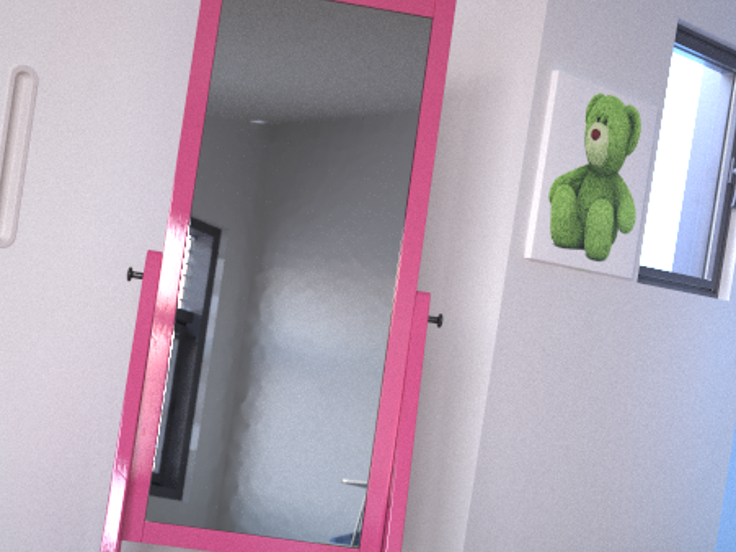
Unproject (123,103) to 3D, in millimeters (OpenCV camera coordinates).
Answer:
(-497, -349, 2946)

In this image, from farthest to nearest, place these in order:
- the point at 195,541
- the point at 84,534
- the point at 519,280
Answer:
the point at 519,280, the point at 84,534, the point at 195,541

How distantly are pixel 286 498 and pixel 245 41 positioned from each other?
2.88ft

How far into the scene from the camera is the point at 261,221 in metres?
2.76

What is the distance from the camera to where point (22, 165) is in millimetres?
2779

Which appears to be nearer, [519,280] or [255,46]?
[255,46]

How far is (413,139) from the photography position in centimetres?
281

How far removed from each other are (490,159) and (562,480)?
833mm

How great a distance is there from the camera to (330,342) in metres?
2.76

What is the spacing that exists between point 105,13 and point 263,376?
0.80 meters

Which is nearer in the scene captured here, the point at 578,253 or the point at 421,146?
the point at 421,146

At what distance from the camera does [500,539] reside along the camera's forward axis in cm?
343

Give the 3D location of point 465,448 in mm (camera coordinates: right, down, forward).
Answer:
(228, 402, 3357)

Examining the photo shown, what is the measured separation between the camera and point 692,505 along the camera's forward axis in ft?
13.4

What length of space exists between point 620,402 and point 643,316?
24cm

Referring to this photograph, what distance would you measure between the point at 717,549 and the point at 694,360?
0.62 metres

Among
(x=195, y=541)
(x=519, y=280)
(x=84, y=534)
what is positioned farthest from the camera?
(x=519, y=280)

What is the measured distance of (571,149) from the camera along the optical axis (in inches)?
136

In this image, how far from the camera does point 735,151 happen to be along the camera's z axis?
412cm

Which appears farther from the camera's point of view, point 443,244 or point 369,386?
point 443,244

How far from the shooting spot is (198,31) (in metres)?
2.77

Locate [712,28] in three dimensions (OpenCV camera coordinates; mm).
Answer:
(919, -659, 3886)

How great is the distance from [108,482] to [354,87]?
97 centimetres
